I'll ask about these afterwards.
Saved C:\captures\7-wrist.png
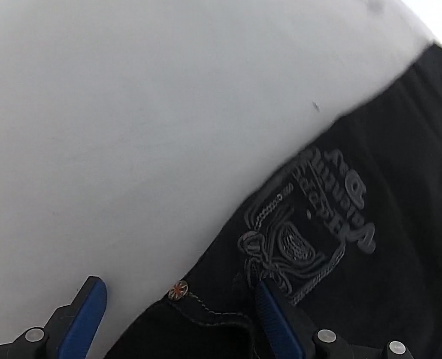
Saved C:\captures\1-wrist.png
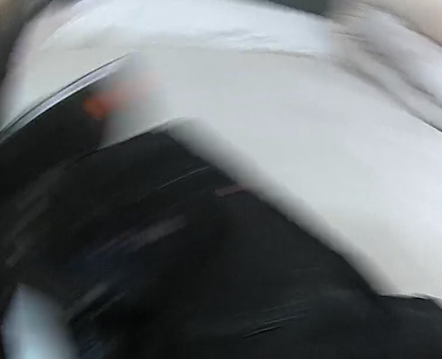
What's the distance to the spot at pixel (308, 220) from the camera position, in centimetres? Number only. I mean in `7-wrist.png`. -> 13.9
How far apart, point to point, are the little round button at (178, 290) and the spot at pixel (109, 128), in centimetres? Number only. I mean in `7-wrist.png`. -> 10.3
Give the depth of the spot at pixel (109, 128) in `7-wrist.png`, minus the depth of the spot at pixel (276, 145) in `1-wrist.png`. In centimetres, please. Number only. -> -43.8
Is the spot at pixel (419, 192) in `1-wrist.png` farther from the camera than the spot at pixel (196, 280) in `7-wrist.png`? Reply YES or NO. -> YES
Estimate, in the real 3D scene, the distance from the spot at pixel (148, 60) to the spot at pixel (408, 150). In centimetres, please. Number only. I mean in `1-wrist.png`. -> 65.8
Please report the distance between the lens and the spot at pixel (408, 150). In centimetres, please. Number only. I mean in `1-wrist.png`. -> 74.1
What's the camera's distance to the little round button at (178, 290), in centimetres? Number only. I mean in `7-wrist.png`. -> 12.5
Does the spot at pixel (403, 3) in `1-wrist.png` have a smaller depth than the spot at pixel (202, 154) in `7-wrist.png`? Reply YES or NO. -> NO
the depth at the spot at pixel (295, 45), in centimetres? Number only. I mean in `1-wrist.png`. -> 127.8
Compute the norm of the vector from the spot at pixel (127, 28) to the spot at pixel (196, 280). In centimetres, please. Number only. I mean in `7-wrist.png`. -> 19.6
